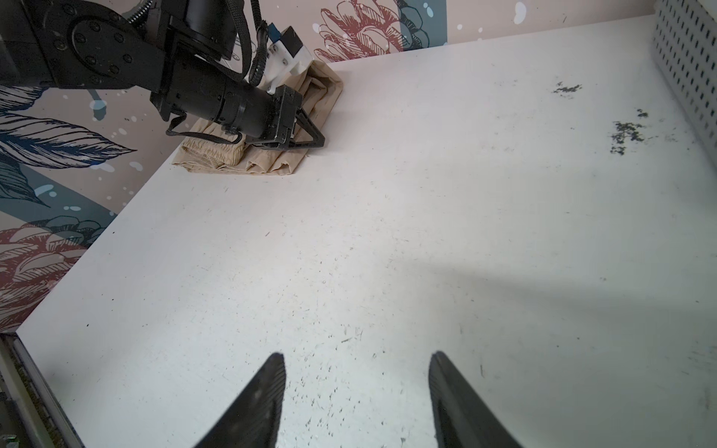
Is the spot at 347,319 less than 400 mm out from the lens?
yes
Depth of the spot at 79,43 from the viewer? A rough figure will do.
Maybe 193 mm.
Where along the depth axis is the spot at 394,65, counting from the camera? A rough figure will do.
It's roughly 486 mm from the lens.
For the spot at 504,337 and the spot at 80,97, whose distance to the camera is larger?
It's the spot at 80,97.
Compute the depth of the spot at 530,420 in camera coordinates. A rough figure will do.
Maybe 179 mm.
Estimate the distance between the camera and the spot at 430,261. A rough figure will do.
Depth: 263 mm.
